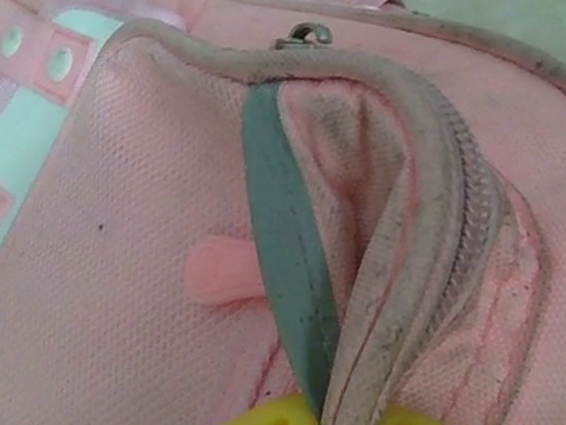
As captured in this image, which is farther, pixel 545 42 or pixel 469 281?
pixel 545 42

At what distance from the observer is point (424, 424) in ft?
0.265

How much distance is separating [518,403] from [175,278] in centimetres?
7.0

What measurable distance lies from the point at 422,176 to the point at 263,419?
0.041 m

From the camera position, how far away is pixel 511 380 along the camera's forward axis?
3.60 inches

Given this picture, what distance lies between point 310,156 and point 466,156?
26mm

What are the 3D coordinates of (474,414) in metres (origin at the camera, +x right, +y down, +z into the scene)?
(0.028, 0.029, 0.091)

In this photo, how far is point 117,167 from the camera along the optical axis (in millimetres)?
147

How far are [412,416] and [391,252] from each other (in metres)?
0.022

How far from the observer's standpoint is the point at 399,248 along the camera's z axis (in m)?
0.089

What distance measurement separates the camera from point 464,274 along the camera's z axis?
0.093m

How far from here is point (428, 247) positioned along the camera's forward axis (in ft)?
0.290

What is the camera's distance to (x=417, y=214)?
9.1cm

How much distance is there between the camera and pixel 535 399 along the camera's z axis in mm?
90

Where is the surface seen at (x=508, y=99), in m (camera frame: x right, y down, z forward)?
(0.042, -0.021, 0.116)

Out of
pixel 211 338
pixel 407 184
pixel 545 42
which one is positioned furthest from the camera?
pixel 545 42

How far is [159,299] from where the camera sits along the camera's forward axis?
0.432 feet

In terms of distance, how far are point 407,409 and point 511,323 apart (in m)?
0.021

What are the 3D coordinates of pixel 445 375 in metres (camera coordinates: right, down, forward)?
(0.024, 0.024, 0.092)

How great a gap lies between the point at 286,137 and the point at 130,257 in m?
0.049

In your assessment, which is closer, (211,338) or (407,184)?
(407,184)

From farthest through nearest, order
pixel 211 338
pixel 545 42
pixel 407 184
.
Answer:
1. pixel 545 42
2. pixel 211 338
3. pixel 407 184
